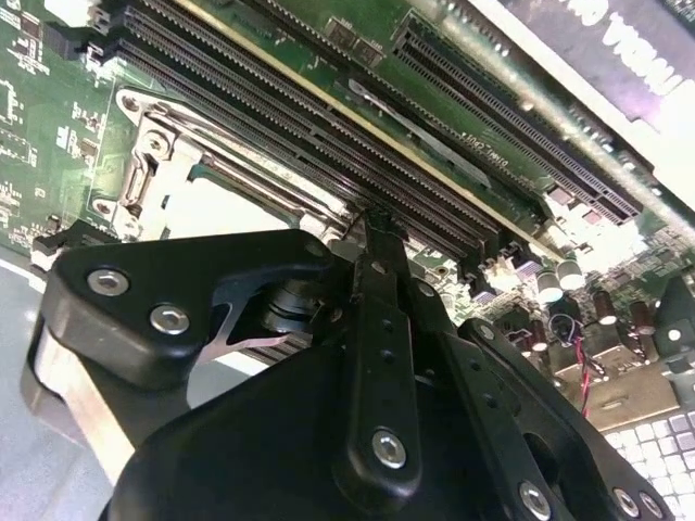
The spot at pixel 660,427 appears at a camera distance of 6.1 in.
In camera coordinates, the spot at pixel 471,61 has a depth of 4.3 in.
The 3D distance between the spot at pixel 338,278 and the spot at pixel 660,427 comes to 5.3 in.
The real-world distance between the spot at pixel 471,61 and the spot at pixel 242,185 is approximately 3.3 in.
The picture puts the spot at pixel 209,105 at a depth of 5.3 in.
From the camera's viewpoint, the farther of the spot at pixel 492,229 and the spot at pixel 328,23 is the spot at pixel 492,229.
